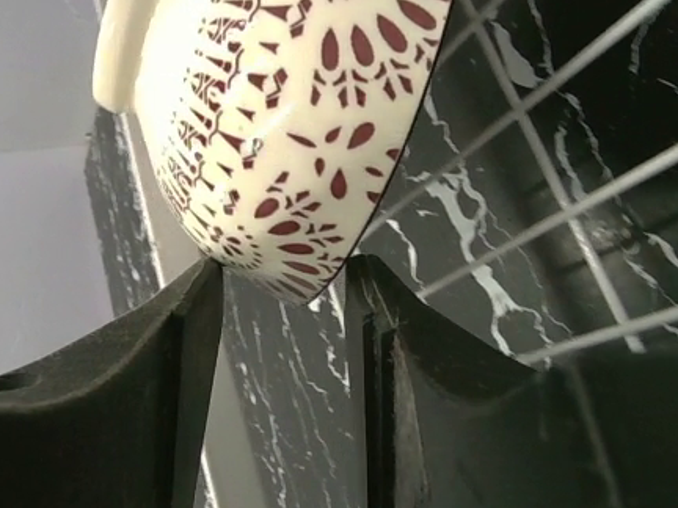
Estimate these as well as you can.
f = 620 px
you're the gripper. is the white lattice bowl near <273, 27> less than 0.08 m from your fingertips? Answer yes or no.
yes
